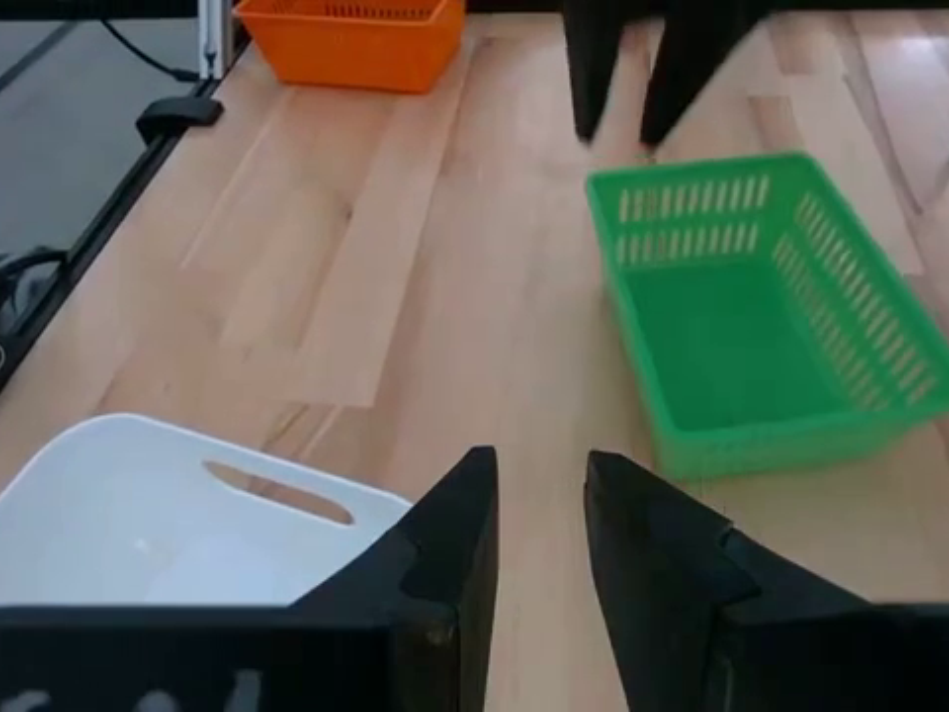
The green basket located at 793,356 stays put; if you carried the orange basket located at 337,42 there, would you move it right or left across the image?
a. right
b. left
a.
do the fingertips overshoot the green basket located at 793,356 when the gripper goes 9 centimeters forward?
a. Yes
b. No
b.
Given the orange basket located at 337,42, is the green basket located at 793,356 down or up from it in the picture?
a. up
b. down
b.
